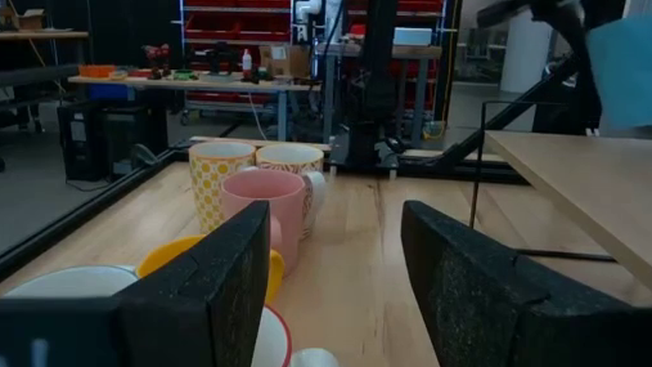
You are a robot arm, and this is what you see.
- How far are the fingers' ends from the pink mug at pixel (274, 186)?
- That's about 37.0cm.
